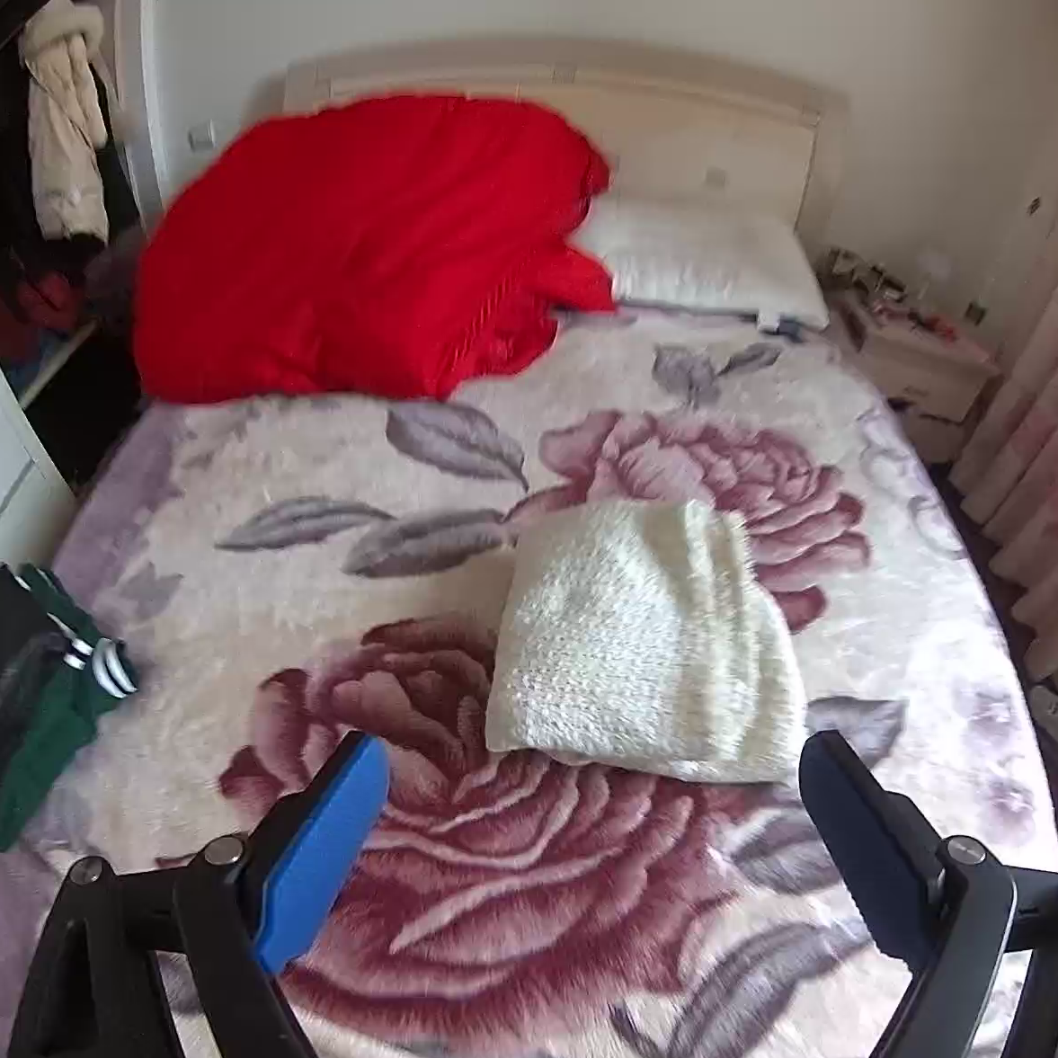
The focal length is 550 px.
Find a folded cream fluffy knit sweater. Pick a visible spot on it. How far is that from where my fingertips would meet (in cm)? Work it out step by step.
Where the fingertips would meet: pixel (587, 726), depth ≈ 13.1 cm
Folded cream fluffy knit sweater: pixel (641, 644), depth ≈ 45.2 cm
Forward = object depth - fingertip depth = 45.2 - 13.1 = 32.1 cm
Right of the fingertips ≈ 4.3 cm
Down from the fingertips ≈ 1.5 cm
Total distance = sqrt(forward^2 + right^2 + down^2) = sqrt(32.1^2 + 4.3^2 + 1.5^2) = 32.4 cm
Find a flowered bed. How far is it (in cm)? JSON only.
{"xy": [164, 527], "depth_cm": 58.3}
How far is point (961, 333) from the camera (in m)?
1.17
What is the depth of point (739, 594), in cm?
47.9
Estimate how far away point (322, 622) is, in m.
0.53
